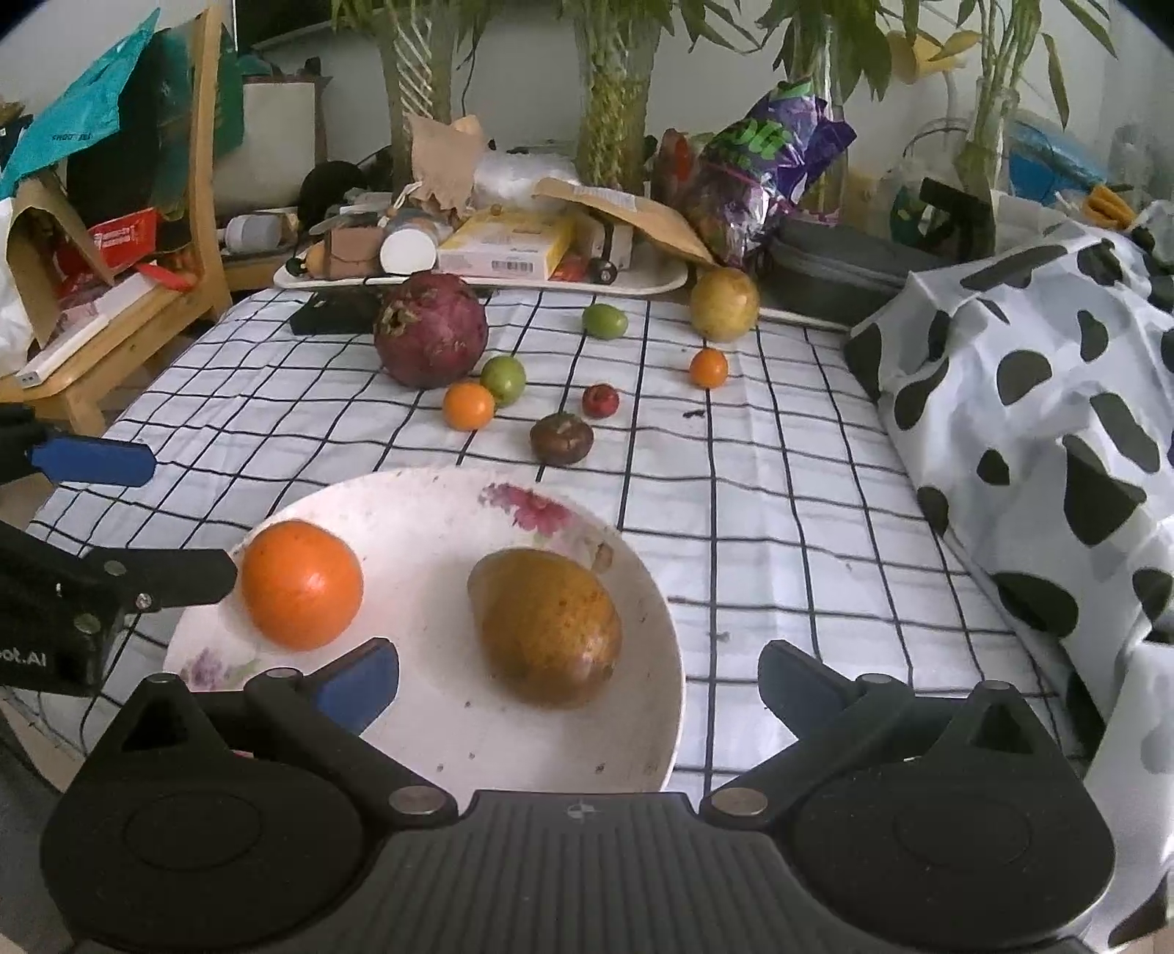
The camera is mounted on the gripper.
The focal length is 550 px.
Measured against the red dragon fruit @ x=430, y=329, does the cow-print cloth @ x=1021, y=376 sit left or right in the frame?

right

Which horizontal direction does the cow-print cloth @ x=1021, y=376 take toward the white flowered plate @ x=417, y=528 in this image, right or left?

left

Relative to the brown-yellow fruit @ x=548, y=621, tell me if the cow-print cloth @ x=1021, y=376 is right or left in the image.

right

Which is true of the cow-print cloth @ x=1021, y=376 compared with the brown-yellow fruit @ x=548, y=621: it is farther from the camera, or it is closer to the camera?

farther

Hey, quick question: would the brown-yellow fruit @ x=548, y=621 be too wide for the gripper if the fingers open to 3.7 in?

no

